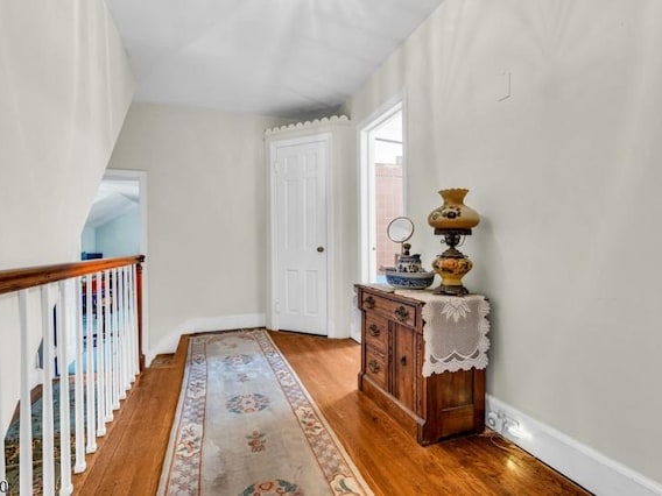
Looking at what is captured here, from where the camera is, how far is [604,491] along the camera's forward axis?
4.55ft

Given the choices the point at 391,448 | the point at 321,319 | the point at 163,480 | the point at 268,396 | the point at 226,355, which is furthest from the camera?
the point at 321,319

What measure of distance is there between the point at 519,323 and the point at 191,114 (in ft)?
12.0

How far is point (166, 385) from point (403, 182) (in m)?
2.24

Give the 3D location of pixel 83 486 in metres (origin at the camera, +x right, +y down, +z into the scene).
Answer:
(-0.98, 0.94, 1.35)

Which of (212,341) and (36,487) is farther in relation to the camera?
(212,341)

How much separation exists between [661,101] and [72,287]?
2.51 metres

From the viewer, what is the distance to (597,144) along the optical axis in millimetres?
1432

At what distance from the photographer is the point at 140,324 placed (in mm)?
2558

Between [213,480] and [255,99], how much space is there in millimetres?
3343

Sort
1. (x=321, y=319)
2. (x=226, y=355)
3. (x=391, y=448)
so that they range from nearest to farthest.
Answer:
(x=391, y=448) → (x=226, y=355) → (x=321, y=319)

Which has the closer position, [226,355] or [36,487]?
[36,487]

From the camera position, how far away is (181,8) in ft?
7.24

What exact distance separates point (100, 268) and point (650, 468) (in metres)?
2.37

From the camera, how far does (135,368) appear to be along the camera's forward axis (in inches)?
96.3

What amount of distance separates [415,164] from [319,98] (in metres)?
1.63

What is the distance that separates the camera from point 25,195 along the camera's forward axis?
128 centimetres

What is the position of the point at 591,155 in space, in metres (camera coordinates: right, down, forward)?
(1.04, -0.37, 1.45)

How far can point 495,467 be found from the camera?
1.58 metres

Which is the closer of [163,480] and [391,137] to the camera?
[163,480]

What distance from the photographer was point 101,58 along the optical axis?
2.09 metres

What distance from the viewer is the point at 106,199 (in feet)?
21.8

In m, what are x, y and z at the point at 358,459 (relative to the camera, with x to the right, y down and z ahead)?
(0.12, 0.96, 1.61)
